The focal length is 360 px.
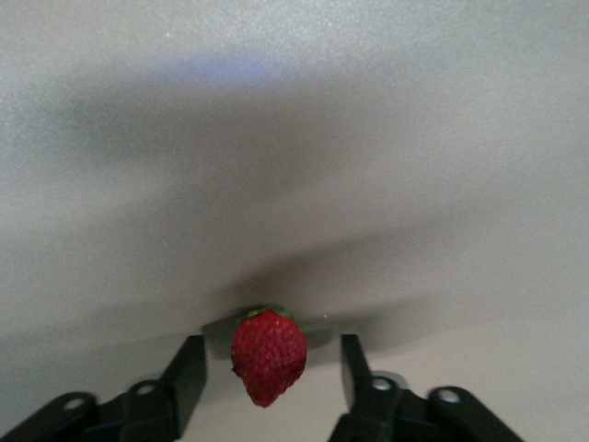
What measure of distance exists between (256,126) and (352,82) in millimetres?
35

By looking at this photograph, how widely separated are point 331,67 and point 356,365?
0.10m

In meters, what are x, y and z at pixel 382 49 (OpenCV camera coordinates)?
(0.027, -0.055, 0.113)

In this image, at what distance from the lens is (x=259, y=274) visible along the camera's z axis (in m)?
0.15

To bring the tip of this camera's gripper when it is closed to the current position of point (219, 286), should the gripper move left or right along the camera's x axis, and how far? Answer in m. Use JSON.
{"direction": "left", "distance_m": 0.021}

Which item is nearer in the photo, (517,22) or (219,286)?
(517,22)

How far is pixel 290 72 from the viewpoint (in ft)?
0.38

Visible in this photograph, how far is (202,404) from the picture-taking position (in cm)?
17.4

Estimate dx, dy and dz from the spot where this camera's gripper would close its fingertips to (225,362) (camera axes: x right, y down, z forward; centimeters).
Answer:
(-2.2, 0.5, 0.0)

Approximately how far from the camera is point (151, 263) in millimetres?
141

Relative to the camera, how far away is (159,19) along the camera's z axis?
107mm

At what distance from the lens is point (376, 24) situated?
0.11m

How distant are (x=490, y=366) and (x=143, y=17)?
0.670 feet

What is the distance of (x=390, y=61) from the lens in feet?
0.38

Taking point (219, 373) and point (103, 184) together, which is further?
point (219, 373)

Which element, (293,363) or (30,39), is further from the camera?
(293,363)

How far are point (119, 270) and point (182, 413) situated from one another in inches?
2.35

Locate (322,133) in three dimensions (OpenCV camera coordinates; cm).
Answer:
(0.9, -3.1, 12.3)

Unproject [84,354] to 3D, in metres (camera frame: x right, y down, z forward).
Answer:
(-0.095, 0.059, 0.158)

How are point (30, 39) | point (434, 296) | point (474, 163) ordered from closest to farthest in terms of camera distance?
point (30, 39)
point (474, 163)
point (434, 296)

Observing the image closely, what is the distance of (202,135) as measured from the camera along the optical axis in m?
0.12

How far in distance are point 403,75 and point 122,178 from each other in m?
0.10

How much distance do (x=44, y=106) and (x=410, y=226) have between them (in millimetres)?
135

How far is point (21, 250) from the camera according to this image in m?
0.14

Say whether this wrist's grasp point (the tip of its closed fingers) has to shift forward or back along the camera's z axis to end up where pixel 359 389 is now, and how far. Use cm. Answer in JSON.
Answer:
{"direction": "back", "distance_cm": 4.9}

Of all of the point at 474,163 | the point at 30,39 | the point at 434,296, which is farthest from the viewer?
the point at 434,296

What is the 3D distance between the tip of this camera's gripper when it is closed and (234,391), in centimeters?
3.1
